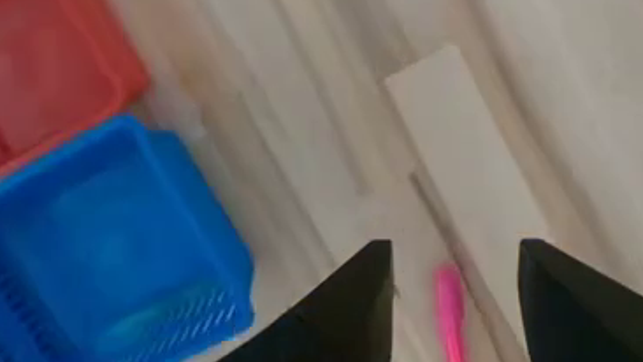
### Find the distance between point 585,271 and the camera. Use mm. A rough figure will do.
85

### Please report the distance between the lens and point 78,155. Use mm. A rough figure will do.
280

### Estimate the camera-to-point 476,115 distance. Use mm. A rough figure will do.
288

